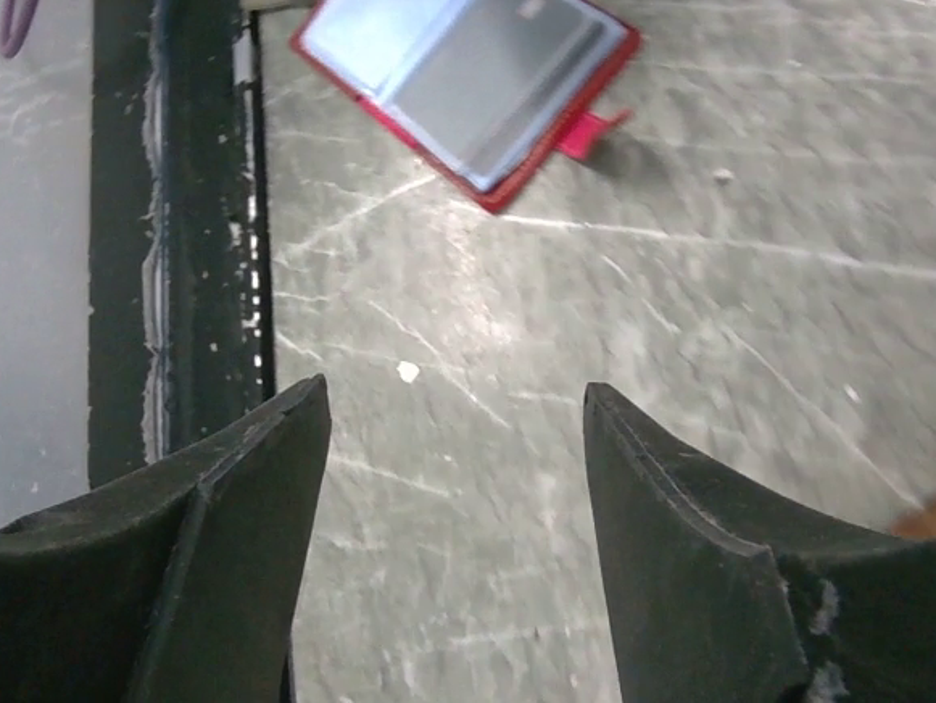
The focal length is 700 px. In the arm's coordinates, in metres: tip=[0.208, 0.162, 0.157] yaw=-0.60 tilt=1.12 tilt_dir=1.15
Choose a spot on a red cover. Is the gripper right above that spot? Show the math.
Red cover: pixel (577, 126)
Going straight down, the gripper lands at: (599, 433)
Gap right in the image ≈ -0.004 m
Gap up in the image ≈ 0.135 m
Image right, in the arm's axes = (cos(yaw), sin(yaw)) = (cos(-0.60), sin(-0.60)) = (0.825, -0.565)
Image up, in the arm's axes = (-sin(yaw), cos(yaw)) = (0.565, 0.825)
Move = gap right × image right + gap up × image up = -0.004 × (0.825, -0.565) + 0.135 × (0.565, 0.825) = (0.073, 0.114) m
Goal = tip + move = (0.208, 0.162) + (0.073, 0.114) = (0.281, 0.276) m
Length of the move = √(0.073² + 0.114²) = 0.135 m
Lined up (within 0.02 m)? 0.135 ≥ 0.02, so no
